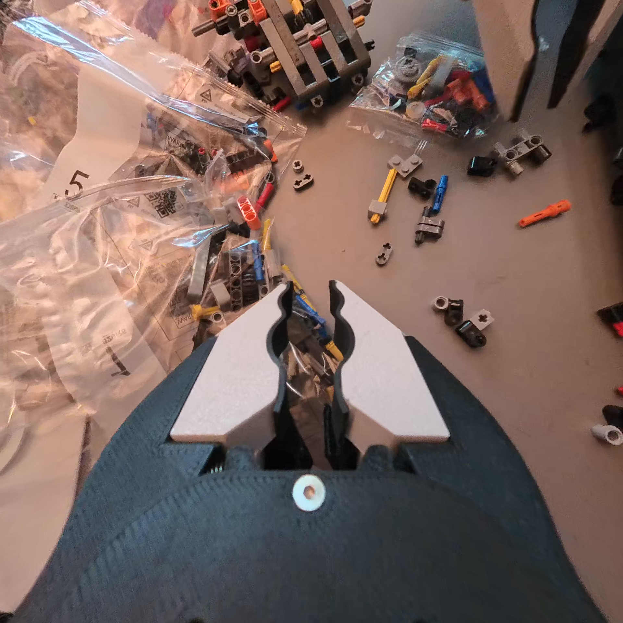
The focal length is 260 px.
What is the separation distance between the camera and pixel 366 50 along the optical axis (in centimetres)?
17.1

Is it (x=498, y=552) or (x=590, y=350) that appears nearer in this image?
(x=498, y=552)

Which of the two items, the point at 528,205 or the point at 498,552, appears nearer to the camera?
the point at 498,552

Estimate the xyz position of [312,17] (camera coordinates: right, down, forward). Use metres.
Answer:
(0.001, -0.199, 0.177)

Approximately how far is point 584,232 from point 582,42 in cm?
9.0

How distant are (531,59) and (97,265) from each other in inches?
9.43

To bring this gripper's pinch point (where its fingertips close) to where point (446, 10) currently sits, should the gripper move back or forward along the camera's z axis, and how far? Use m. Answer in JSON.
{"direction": "forward", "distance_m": 0.036}

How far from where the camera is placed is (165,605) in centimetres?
3.7

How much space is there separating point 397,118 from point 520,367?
0.18m

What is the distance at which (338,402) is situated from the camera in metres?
0.07

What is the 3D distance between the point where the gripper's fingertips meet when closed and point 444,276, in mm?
81

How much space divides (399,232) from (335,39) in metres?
0.14

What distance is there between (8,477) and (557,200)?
1.306ft

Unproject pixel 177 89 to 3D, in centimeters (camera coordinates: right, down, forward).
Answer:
(-9.1, -15.1, 17.8)

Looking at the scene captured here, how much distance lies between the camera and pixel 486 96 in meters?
0.17

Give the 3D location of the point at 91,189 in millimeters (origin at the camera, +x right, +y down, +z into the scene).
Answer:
(-143, -79, 169)

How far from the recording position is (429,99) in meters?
0.17

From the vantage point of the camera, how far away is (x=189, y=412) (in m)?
0.07

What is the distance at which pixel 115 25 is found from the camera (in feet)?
0.58

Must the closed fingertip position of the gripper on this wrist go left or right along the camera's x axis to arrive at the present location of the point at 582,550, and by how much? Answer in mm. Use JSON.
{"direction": "right", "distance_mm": 132}

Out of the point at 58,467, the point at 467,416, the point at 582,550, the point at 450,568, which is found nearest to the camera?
the point at 450,568

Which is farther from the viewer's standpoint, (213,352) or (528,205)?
(528,205)

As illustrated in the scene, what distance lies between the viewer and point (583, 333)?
0.14 m

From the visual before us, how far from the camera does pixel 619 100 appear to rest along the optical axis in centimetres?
14.4

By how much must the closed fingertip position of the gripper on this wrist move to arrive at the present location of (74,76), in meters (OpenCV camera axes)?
(-0.153, -0.136, 0.017)

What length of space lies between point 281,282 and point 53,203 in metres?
0.16

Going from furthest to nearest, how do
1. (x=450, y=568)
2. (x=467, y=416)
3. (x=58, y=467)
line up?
1. (x=58, y=467)
2. (x=467, y=416)
3. (x=450, y=568)
